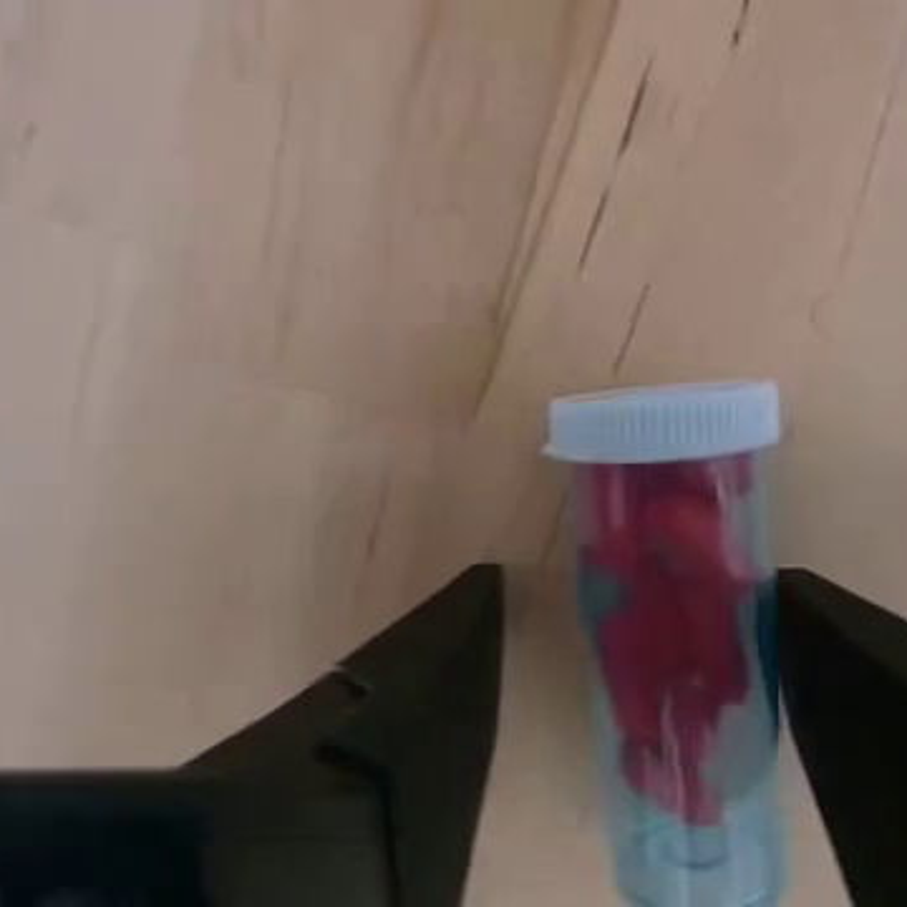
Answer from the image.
### how far away is the white cap from the camera in this shot
In centimetres, please. Spell it out.
eight centimetres

